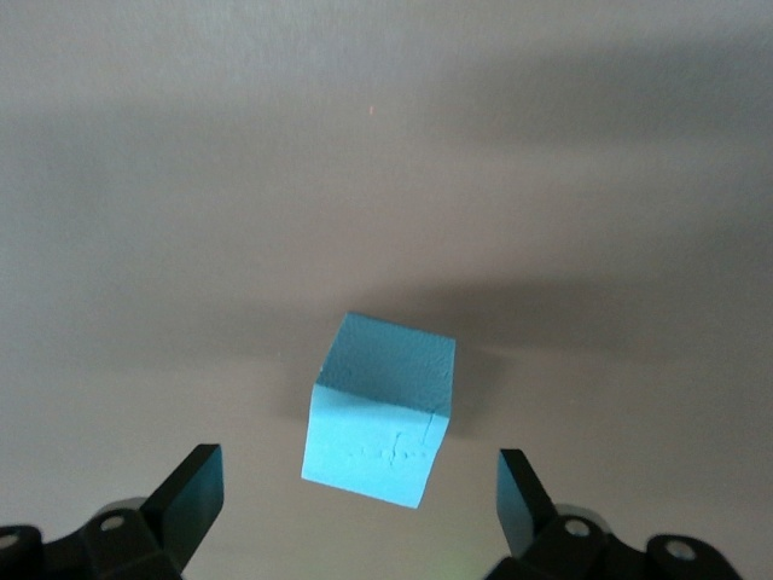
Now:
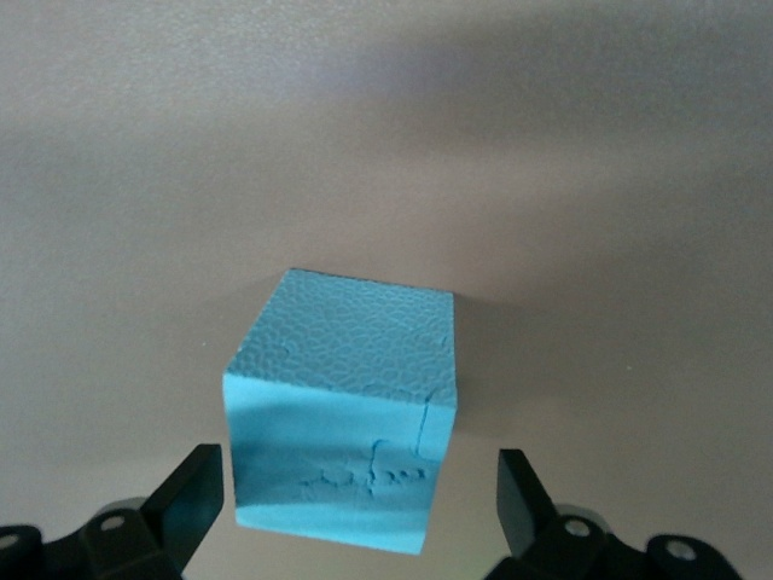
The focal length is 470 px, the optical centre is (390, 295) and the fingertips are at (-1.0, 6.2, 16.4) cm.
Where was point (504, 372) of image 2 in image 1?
[485, 396]
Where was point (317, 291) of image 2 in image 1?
[366, 331]
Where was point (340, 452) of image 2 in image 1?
[375, 437]
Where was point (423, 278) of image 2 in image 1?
[436, 328]
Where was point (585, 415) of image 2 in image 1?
[540, 430]
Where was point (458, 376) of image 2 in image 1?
[453, 398]
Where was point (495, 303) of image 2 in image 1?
[484, 351]
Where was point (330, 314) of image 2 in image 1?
[375, 349]
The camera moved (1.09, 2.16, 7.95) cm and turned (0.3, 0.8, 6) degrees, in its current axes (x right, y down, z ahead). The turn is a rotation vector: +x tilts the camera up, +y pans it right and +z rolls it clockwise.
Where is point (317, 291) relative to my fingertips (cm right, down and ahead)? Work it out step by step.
In image 1: (366, 331)
Lens distortion: small
With the camera's turn undone = (366, 331) rotated by (-0.3, -0.8, -6) degrees = (363, 336)
Disparity in x = 363 - 317 = 46 px
Pixels from centre = 363 - 390 = -27 px
Depth = (focal length · move right - pixels from centre · move ahead) / disparity = (470 · 1.09 - (-27) · 7.95) / 46 = (512.3 - (-214.65)) / 46 = 726.95 / 46 = 15.8 cm
Right of the camera = (x - centre x) · depth / focal length = (317 - 390) · 15.8 / 470 = -2.5 cm
Down from the camera = (y - centre y) · depth / focal length = (291 - 295) · 15.8 / 470 = -0.1 cm
From the fingertips = (right, down, depth) - fingertips = (-2.5, -0.1, 15.8) - (-1.0, 6.2, 16.4) = (-1.5, -6.3, -0.6) cm
Would closing now pinch that exact spot? no
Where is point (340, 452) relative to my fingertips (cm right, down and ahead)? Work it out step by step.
In image 1: (375, 437)
Lens distortion: small
With the camera's turn undone = (375, 437) rotated by (-0.3, -0.8, -6) degrees = (383, 441)
Disparity in x = 383 - 340 = 43 px
Pixels from centre = 383 - 390 = -7 px
Depth = (focal length · move right - pixels from centre · move ahead) / disparity = (470 · 1.09 - (-7) · 7.95) / 43 = (512.3 - (-55.65)) / 43 = 567.95 / 43 = 13.2 cm
Right of the camera = (x - centre x) · depth / focal length = (340 - 390) · 13.2 / 470 = -1.4 cm
Down from the camera = (y - centre y) · depth / focal length = (452 - 295) · 13.2 / 470 = 4.4 cm
From the fingertips = (right, down, depth) - fingertips = (-1.4, 4.4, 13.2) - (-1.0, 6.2, 16.4) = (-0.4, -1.8, -3.2) cm
Would closing now pinch that exact spot? no
